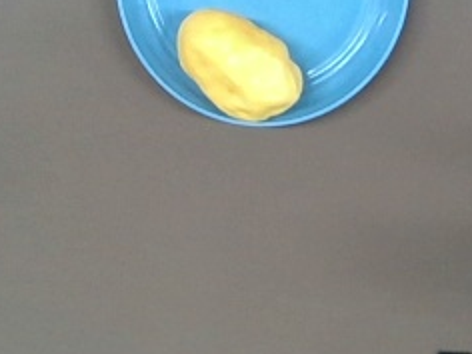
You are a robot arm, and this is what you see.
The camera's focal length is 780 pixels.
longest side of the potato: 4 inches
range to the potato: 20 inches
